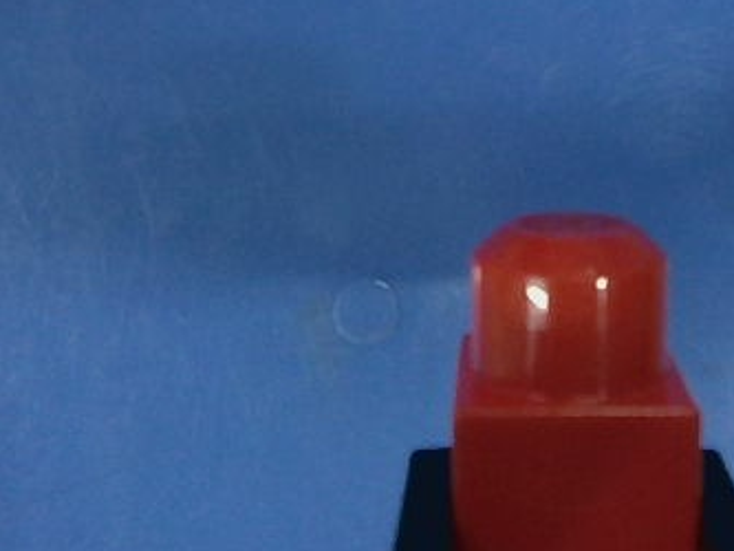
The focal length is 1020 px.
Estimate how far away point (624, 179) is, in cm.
25.5
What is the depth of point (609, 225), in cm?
14.9
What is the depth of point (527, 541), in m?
0.135
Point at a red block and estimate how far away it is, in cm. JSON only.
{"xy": [576, 435], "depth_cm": 13.4}
